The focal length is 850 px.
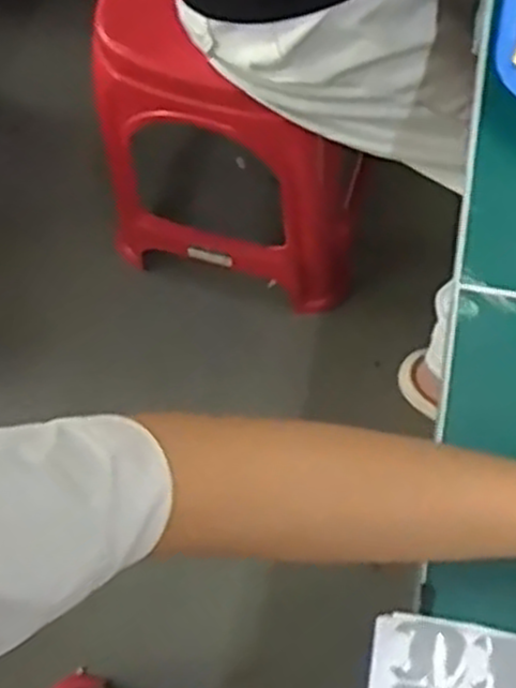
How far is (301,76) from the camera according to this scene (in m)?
0.752

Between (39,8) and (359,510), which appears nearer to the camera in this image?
(359,510)

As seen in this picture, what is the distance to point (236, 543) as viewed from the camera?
37.6cm

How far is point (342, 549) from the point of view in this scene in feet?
1.243

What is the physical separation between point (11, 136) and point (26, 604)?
3.795 ft

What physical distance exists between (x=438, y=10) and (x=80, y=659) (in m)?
0.881

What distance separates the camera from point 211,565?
1.163 metres

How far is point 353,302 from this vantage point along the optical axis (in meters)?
1.222

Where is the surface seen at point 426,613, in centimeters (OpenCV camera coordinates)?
(8.2, 12.9, 41.3)

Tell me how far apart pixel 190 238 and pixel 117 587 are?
0.469 metres

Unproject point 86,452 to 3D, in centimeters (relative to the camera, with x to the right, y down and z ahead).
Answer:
(-6.6, 4.2, 34.8)

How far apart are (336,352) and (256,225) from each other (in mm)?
253

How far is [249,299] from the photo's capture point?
1263mm

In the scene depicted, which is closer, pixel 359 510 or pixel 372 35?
pixel 359 510

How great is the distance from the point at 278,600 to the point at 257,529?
2.608 feet

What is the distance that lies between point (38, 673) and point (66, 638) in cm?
4.9

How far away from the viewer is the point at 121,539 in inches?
13.43

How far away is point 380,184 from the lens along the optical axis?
3.767ft

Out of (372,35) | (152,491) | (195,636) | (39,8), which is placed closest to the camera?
(152,491)

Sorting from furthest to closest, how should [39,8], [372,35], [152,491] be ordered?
[39,8], [372,35], [152,491]

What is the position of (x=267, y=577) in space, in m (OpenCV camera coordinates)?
(0.016, 0.302, 1.143)

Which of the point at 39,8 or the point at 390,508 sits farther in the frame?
the point at 39,8

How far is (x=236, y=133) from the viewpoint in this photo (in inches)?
37.65
